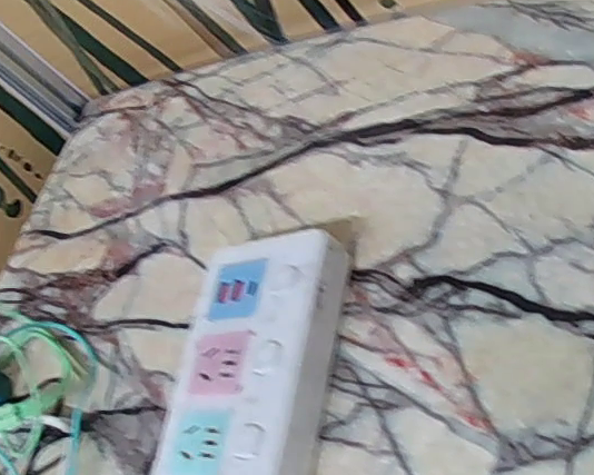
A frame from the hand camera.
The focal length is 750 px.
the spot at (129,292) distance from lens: 19.8 in
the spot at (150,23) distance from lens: 24.8 in
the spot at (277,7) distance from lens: 22.2 in
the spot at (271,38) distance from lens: 23.7 in
